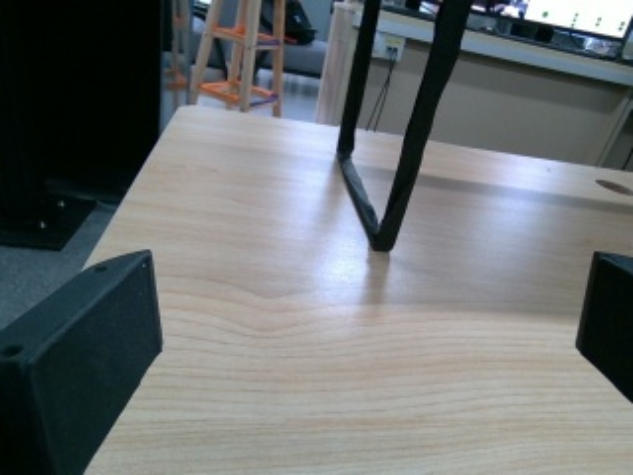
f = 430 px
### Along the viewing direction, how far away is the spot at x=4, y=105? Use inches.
I'd say 42.7 in.

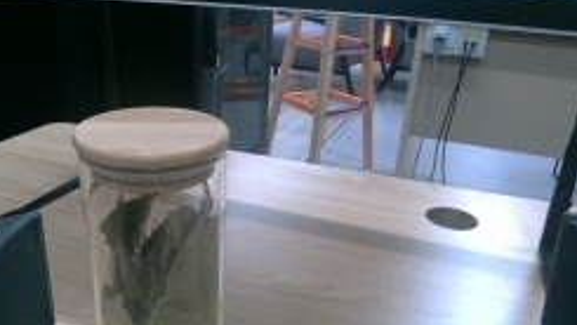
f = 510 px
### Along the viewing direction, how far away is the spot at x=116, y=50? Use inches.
I'd say 61.6 in.

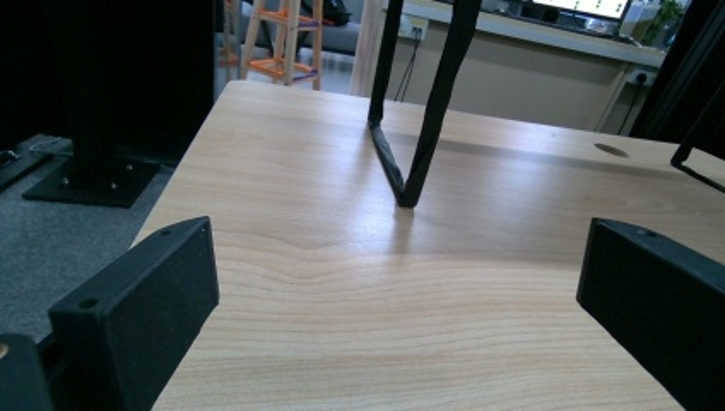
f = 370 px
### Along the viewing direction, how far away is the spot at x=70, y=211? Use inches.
I'd say 43.7 in.

